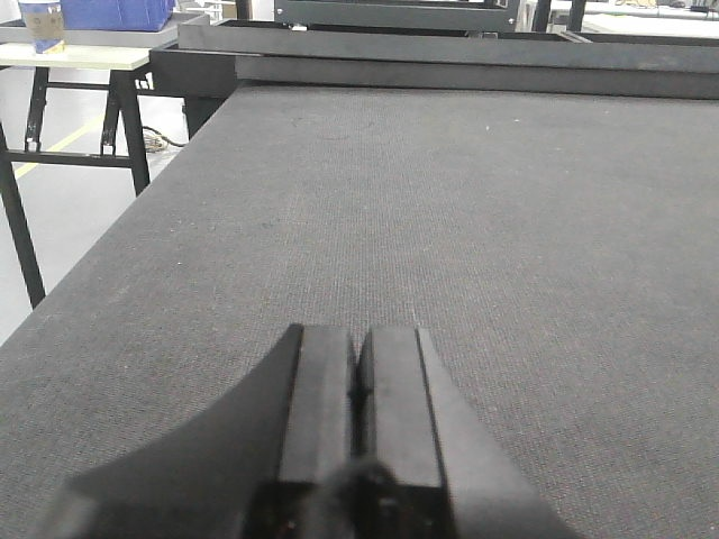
In the comparison between the point at (310, 387) and the point at (474, 49), the closer to the camera is the point at (310, 387).
In the comparison between the point at (461, 151) and the point at (264, 336), the closer to the camera is the point at (264, 336).
In the comparison between the point at (630, 391) and the point at (402, 344), the closer to the camera is the point at (402, 344).
The real-world distance between the point at (310, 387) and the point at (474, 49) is approximately nine hundred eleven millimetres.
